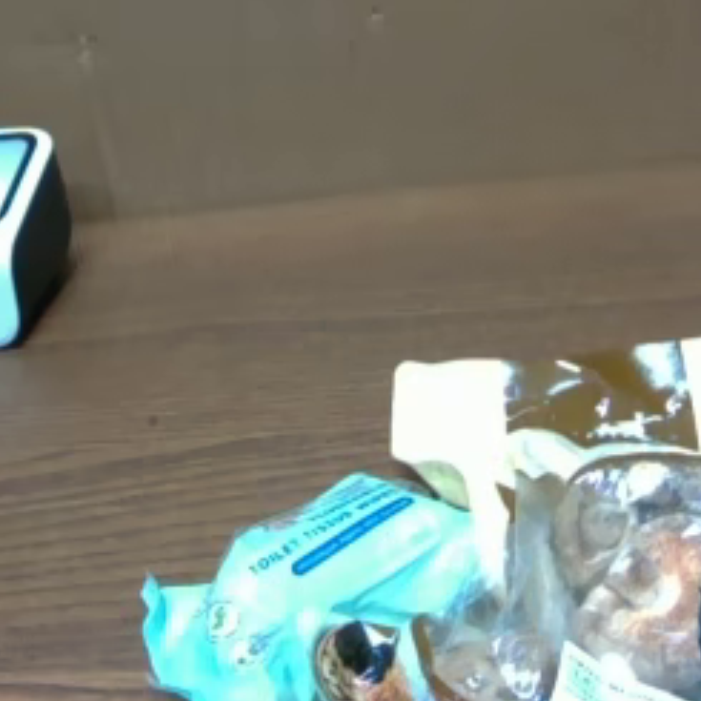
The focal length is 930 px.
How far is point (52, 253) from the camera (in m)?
0.568
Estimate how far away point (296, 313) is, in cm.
50.6
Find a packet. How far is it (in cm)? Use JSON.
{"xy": [361, 559], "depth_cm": 28.9}
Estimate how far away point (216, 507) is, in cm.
37.6
